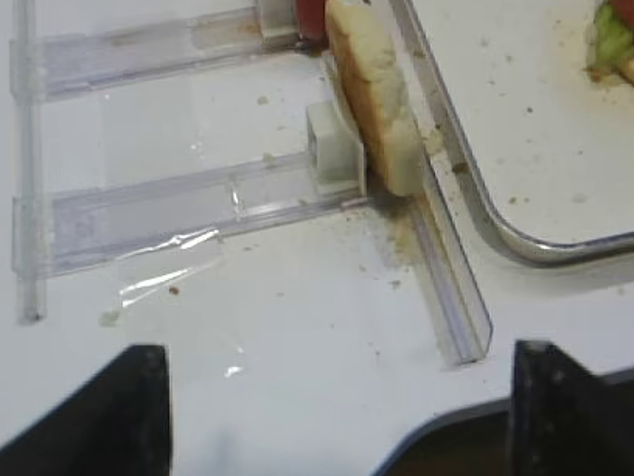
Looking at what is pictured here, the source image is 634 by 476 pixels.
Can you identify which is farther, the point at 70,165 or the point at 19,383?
the point at 70,165

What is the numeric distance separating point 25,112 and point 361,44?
0.19 metres

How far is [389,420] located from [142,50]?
0.755 feet

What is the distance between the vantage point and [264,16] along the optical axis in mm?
379

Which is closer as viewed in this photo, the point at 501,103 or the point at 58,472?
the point at 58,472

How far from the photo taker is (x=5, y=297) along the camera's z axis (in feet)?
1.06

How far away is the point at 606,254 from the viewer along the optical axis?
320mm

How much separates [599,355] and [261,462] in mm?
137

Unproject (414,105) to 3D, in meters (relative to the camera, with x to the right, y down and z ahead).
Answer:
(0.048, -0.065, 0.370)

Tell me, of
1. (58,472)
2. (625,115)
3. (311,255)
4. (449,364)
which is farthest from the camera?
(625,115)

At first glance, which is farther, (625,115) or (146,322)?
(625,115)

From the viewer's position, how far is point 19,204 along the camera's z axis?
348 mm

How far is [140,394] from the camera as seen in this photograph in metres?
0.10

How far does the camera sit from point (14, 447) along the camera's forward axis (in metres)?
0.09

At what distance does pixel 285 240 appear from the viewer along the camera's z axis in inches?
13.09

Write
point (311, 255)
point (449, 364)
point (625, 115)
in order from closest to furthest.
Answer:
1. point (449, 364)
2. point (311, 255)
3. point (625, 115)

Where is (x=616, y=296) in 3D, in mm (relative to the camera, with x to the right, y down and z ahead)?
(123, 24, 312)

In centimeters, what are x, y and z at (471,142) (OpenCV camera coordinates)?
(7.2, -4.5, 35.3)

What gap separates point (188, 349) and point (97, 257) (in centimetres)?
6.1

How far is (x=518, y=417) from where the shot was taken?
0.377ft

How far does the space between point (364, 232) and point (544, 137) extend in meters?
0.10

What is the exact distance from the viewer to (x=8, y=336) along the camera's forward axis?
31.4 centimetres

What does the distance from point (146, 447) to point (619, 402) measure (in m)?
0.06
